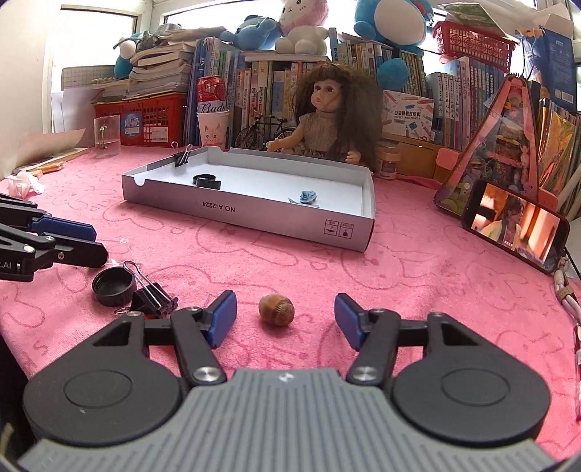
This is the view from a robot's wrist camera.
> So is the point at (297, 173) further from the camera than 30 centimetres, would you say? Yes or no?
yes
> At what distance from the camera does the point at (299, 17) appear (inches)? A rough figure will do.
about 22 inches
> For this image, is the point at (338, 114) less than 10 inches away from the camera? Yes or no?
no
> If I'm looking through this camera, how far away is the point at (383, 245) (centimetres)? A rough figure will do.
about 27 centimetres
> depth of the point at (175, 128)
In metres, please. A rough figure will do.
about 0.64 metres
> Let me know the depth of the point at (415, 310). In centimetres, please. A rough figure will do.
about 18 centimetres
